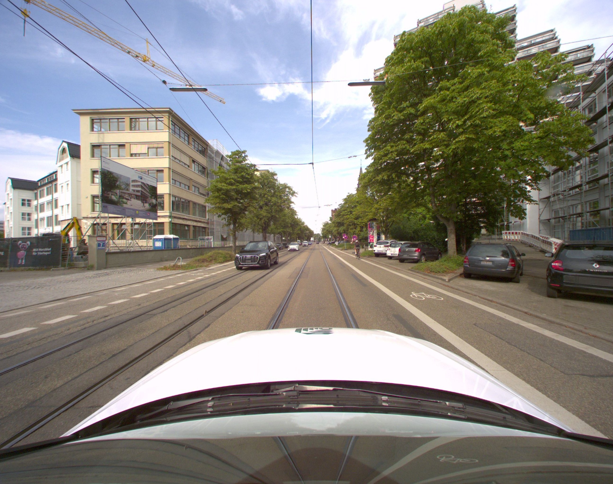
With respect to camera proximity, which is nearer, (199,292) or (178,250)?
(199,292)

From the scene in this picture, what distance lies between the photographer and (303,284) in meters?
8.03

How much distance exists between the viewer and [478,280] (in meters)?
8.71

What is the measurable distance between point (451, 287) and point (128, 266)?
60.2 feet

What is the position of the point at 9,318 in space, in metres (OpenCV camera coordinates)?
(-6.55, 1.67, 4.99)

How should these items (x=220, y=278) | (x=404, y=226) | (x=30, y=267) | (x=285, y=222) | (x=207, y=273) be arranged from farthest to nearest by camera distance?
(x=285, y=222)
(x=404, y=226)
(x=30, y=267)
(x=207, y=273)
(x=220, y=278)

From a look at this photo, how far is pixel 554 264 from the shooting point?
6.05 meters

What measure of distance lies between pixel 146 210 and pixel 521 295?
22435mm

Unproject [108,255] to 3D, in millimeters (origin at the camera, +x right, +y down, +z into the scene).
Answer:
(-12390, 870, 14040)

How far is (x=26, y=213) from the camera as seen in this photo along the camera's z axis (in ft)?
238

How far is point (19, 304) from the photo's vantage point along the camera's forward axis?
632 cm

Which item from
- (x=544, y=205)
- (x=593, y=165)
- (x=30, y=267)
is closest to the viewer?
(x=30, y=267)

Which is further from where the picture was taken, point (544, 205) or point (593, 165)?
point (544, 205)

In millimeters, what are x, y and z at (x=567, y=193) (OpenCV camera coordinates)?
(23905, -4322, 21312)

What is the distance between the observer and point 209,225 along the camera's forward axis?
47.0m

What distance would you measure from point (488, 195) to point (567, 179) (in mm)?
8117

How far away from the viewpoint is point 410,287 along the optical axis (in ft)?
24.9

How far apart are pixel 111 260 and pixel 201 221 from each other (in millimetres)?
30630

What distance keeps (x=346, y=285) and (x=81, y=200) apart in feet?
146

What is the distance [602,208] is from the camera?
48.1ft

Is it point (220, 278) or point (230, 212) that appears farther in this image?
point (230, 212)

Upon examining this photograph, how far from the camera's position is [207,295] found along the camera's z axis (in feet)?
22.0

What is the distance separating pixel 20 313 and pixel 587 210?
2778cm
